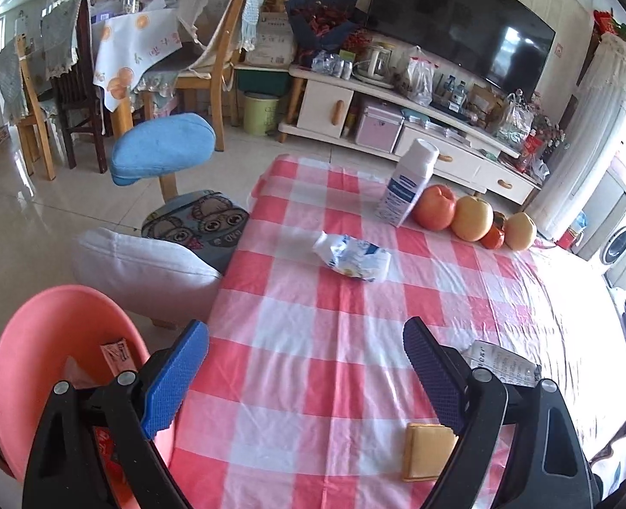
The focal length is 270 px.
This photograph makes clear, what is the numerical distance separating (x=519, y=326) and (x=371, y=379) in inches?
11.08

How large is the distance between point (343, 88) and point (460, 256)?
110.7 cm

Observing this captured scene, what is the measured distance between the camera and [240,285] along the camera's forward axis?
27.2 centimetres

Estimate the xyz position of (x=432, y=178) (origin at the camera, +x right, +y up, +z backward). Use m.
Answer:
(0.732, 0.464, -1.466)

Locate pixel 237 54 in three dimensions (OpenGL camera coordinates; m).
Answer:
(-0.401, 1.074, -1.091)

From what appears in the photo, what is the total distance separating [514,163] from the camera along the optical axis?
1277 mm

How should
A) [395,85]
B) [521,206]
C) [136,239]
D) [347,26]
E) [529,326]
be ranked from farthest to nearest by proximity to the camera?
1. [521,206]
2. [395,85]
3. [347,26]
4. [529,326]
5. [136,239]

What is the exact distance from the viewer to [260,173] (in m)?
1.182

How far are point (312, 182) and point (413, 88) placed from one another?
3.572 feet

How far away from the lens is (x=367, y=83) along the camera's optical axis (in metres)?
1.125

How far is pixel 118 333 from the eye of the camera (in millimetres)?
221

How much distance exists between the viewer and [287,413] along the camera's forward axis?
0.198 m

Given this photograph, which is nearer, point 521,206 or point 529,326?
point 529,326

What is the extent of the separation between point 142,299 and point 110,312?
120mm

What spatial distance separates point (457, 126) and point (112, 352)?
161.4cm

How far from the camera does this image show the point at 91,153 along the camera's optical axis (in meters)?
1.054

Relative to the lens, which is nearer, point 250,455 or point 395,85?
point 250,455

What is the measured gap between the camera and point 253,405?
0.644 feet

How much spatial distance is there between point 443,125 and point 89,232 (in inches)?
63.54

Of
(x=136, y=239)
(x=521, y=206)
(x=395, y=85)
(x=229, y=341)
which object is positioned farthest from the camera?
(x=521, y=206)

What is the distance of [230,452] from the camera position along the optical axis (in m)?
0.164

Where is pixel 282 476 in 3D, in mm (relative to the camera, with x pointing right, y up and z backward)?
(-24, -181, -159)

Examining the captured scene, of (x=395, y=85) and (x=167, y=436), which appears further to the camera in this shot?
(x=395, y=85)
